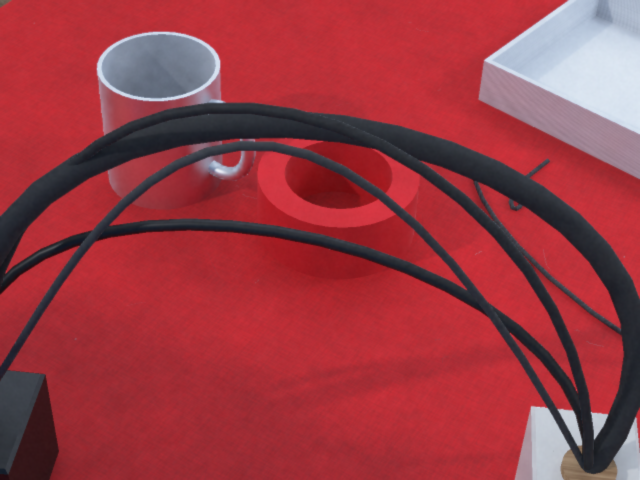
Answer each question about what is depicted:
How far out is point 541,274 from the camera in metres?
0.870

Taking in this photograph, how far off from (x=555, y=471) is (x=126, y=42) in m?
0.451

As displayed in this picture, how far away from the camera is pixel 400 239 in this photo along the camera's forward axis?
0.862 metres

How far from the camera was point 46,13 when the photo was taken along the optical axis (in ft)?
3.612

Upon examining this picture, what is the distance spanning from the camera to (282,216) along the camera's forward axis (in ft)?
2.758

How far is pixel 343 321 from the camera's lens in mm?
829

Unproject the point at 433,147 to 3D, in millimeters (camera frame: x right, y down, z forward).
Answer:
(53, -43, 582)

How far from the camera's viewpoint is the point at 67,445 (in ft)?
2.444

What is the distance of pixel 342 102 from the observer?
1.015 metres

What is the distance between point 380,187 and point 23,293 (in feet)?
0.867

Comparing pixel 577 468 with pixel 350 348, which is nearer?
pixel 577 468

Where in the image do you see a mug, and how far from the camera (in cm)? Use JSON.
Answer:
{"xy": [163, 77], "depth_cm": 93.0}

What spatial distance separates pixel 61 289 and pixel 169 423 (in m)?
0.142

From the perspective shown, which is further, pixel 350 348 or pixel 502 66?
pixel 502 66

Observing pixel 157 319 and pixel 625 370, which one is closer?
pixel 625 370

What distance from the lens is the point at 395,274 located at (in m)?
0.865

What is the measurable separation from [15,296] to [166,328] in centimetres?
10.8

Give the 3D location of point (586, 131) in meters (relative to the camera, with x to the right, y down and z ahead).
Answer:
(0.207, -0.084, 0.964)
